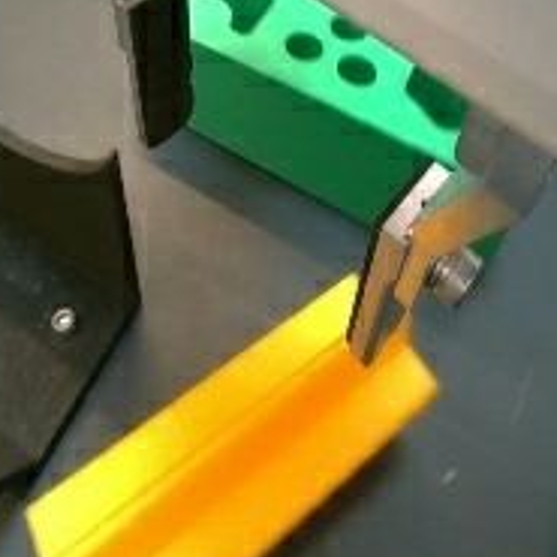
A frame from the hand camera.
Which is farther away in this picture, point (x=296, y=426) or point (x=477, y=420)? Point (x=477, y=420).
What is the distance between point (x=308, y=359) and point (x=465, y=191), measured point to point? About 3.8 in.
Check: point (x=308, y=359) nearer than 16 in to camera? Yes.
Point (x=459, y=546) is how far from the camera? About 7.8 in.
